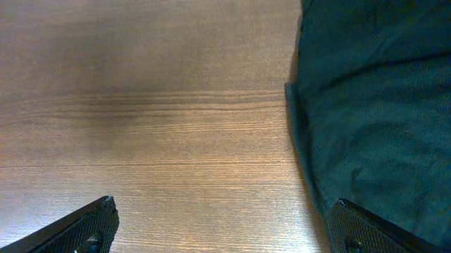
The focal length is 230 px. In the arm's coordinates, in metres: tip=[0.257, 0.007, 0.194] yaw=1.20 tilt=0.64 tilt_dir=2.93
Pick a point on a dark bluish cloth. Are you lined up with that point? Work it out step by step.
Dark bluish cloth: at (370, 93)
Going straight down, the gripper lands at: (242, 184)
Error right in the image ≈ 0.148 m
Error up in the image ≈ 0.103 m
Image right, in the arm's axes = (cos(yaw), sin(yaw)) = (cos(1.20), sin(1.20)) = (0.362, 0.932)
Image up, in the arm's axes = (-sin(yaw), cos(yaw)) = (-0.932, 0.362)
Move = error right · image right + error up · image up = 0.148 · (0.362, 0.932) + 0.103 · (-0.932, 0.362) = (-0.042, 0.175) m
New position = tip + move = (0.257, 0.007) + (-0.042, 0.175) = (0.215, 0.182) m
Distance to move = √((-0.042)² + 0.175²) = 0.180 m
Lined up (within 0.02 m)? 0.180 ≥ 0.02, so no
